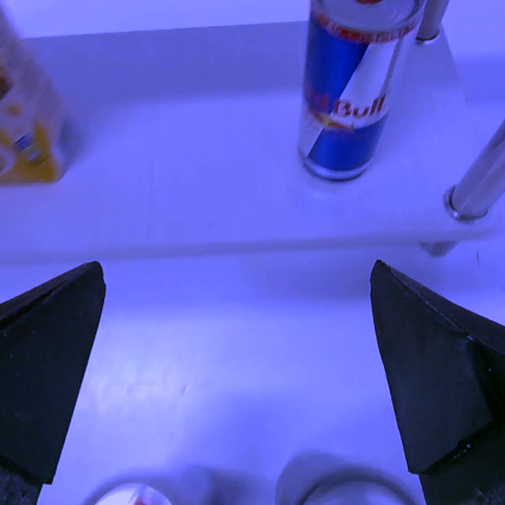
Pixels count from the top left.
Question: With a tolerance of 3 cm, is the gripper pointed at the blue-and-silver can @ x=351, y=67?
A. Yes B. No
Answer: B

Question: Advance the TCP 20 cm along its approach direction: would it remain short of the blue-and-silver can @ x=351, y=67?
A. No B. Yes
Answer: A

